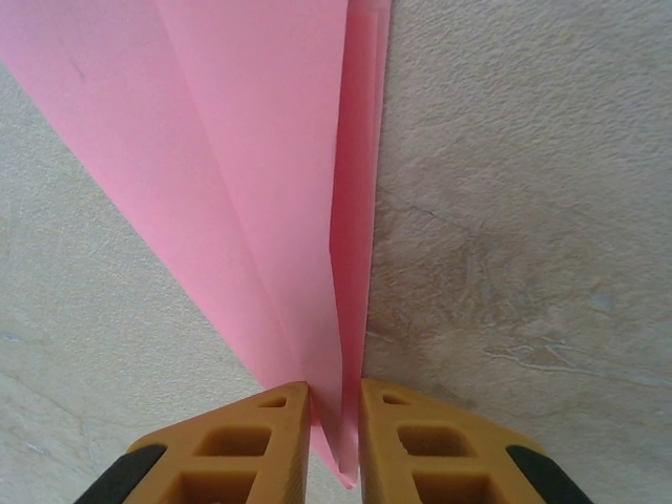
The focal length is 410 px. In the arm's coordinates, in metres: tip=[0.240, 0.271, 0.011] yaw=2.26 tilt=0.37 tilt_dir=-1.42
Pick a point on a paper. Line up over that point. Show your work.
Paper: at (223, 120)
Where the gripper would land: (336, 398)
Gap right in the image ≈ -0.024 m
Gap up in the image ≈ 0.061 m
Image right, in the arm's axes = (cos(yaw), sin(yaw)) = (cos(2.26), sin(2.26)) = (-0.636, 0.772)
Image up, in the arm's axes = (-sin(yaw), cos(yaw)) = (-0.772, -0.636)
Move = gap right · image right + gap up · image up = -0.024 · (-0.636, 0.772) + 0.061 · (-0.772, -0.636) = (-0.032, -0.057) m
Target = tip + move = (0.240, 0.271) + (-0.032, -0.057) = (0.208, 0.214) m
Distance to move = √((-0.032)² + (-0.057)²) = 0.065 m
Lined up before moving (within 0.02 m)? 0.065 ≥ 0.02, so no
